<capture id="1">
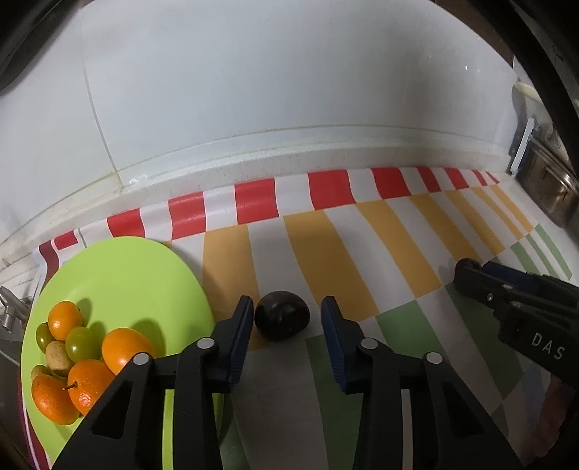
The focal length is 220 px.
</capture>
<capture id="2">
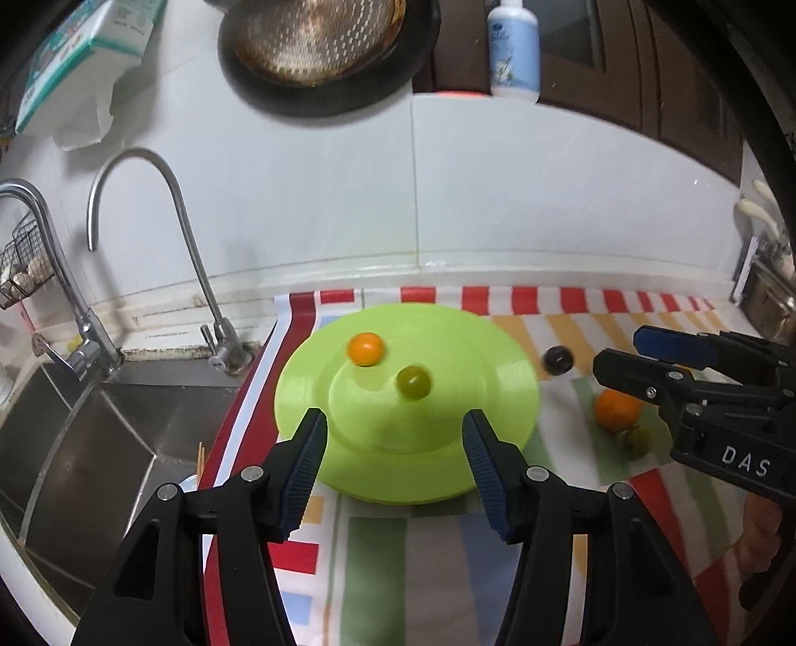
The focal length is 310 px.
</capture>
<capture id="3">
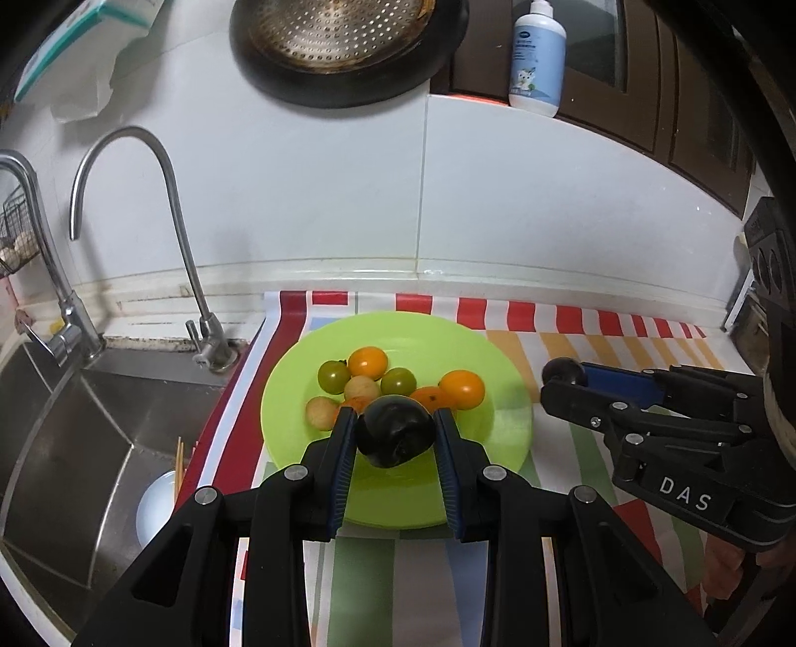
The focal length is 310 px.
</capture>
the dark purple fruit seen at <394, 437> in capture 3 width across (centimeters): 2.7
